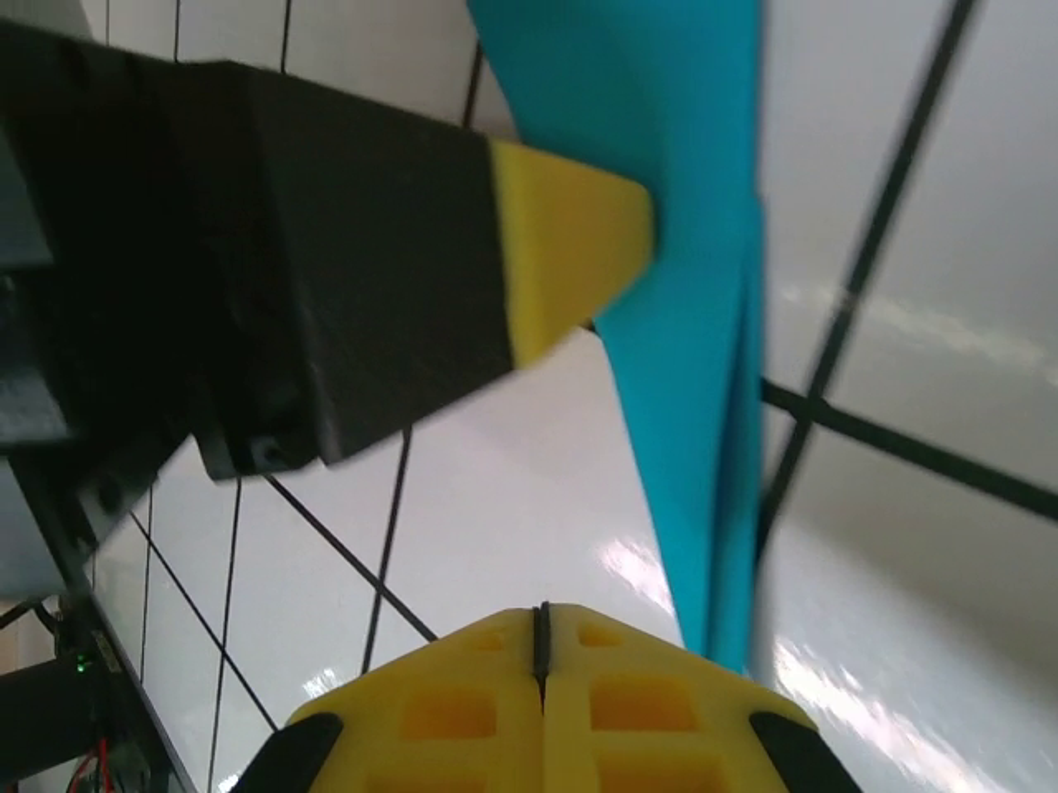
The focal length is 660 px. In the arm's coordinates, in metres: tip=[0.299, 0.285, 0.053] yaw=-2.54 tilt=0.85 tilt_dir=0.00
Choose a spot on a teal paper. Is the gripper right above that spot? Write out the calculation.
Teal paper: pixel (637, 90)
Spot straight below the gripper: (689, 579)
Error right in the image ≈ -0.007 m
Error up in the image ≈ 0.093 m
Image right, in the arm's axes = (cos(yaw), sin(yaw)) = (cos(-2.54), sin(-2.54)) = (-0.824, -0.566)
Image up, in the arm's axes = (-sin(yaw), cos(yaw)) = (0.566, -0.824)
Move = error right × image right + error up × image up = -0.007 × (-0.824, -0.566) + 0.093 × (0.566, -0.824) = (0.058, -0.073) m
New position = tip + move = (0.299, 0.285) + (0.058, -0.073) = (0.357, 0.212) m
Length of the move = √(0.058² + (-0.073)²) = 0.093 m
Lined up (within 0.02 m)? 0.093 ≥ 0.02, so no
